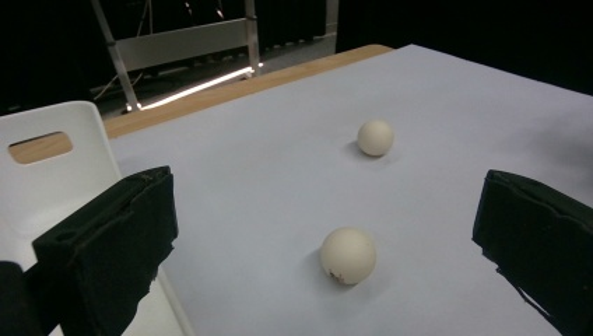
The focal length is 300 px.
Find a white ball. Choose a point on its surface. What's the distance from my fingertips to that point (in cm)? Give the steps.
Where the fingertips would meet: pixel (322, 188), depth ≈ 11.4 cm
White ball: pixel (348, 254), depth ≈ 20.5 cm
Ahead = object depth − fingertip depth = 20.5 − 11.4 = 9.1 cm
Right of the fingertips ≈ 2.6 cm
Down from the fingertips ≈ 5.0 cm
Straight-line distance = √(ahead² + right² + down²) = √(9.1² + 2.6² + 5.0²) = 10.7 cm
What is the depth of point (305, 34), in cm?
268.6
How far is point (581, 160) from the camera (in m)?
0.341
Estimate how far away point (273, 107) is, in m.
0.439
